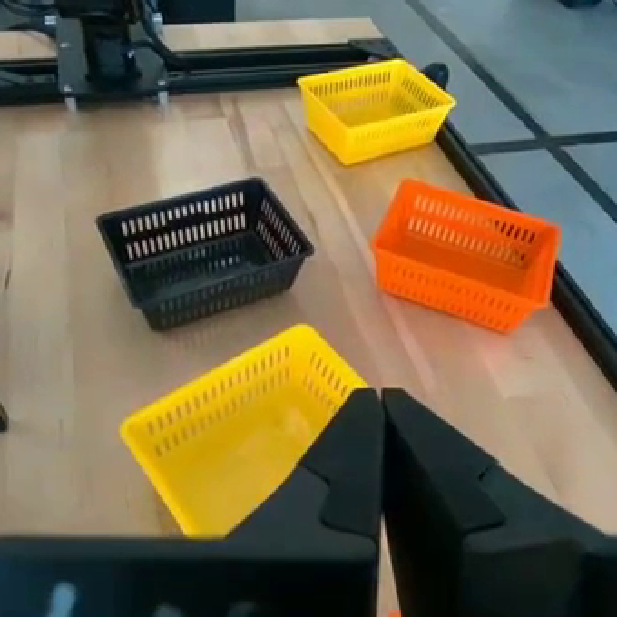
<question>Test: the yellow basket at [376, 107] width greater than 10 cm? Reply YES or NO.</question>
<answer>YES</answer>
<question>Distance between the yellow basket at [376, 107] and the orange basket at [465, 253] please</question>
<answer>27 cm</answer>
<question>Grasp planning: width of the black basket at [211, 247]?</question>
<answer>17 cm</answer>
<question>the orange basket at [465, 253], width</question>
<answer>16 cm</answer>
